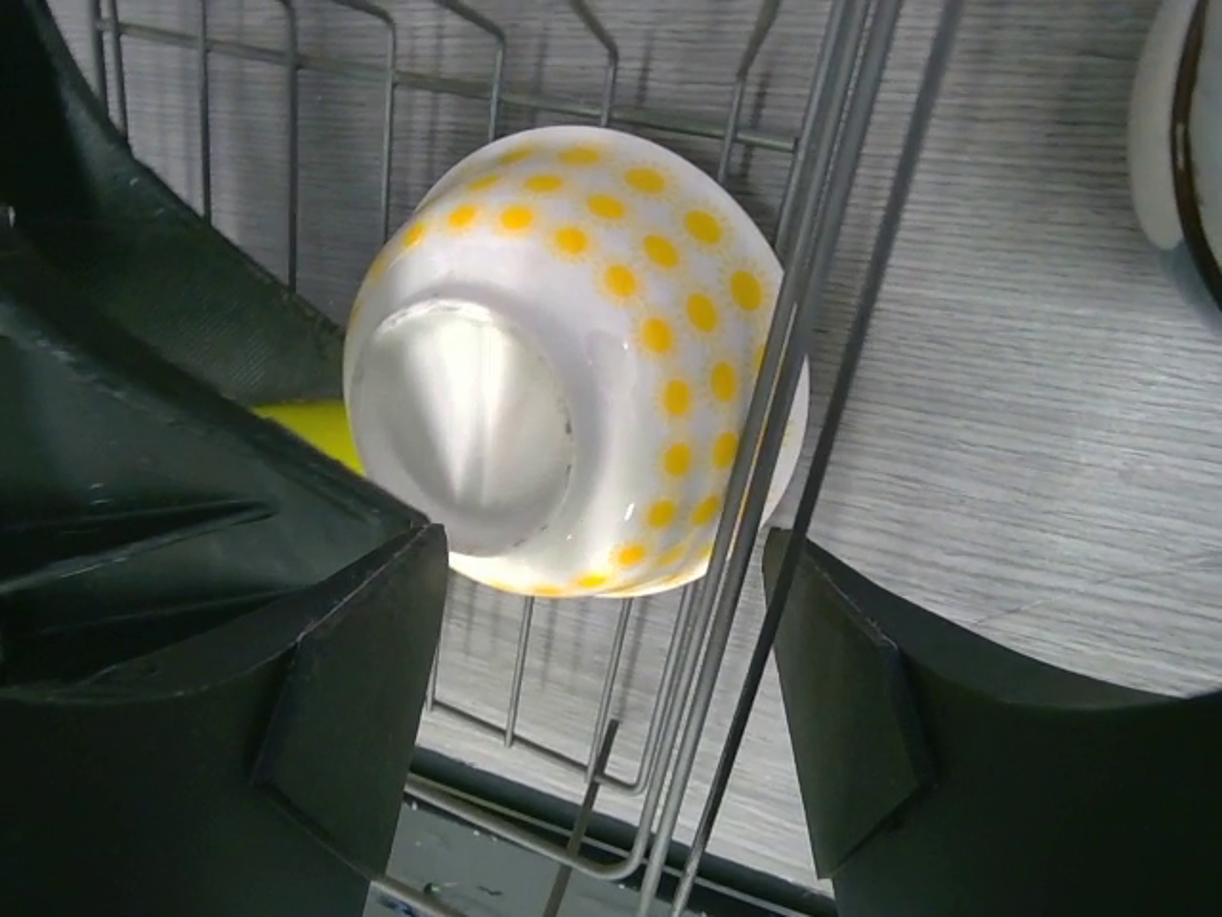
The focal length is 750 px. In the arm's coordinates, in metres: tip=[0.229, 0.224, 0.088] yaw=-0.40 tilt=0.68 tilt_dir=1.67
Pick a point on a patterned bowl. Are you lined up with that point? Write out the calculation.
Patterned bowl: pixel (558, 329)
Spot straight below the gripper: (601, 546)
Error right in the picture ≈ -0.008 m
Error up in the picture ≈ 0.043 m
Picture right, in the arm's axes = (cos(yaw), sin(yaw)) = (cos(-0.40), sin(-0.40)) = (0.921, -0.389)
Picture up, in the arm's axes = (-sin(yaw), cos(yaw)) = (0.389, 0.921)
Move = error right × picture right + error up × picture up = -0.008 × (0.921, -0.389) + 0.043 × (0.389, 0.921) = (0.009, 0.043) m
Goal = tip + move = (0.229, 0.224) + (0.009, 0.043) = (0.238, 0.267) m
Length of the move = √(0.009² + 0.043²) = 0.044 m
Lined up (within 0.02 m)? 0.044 ≥ 0.02, so no
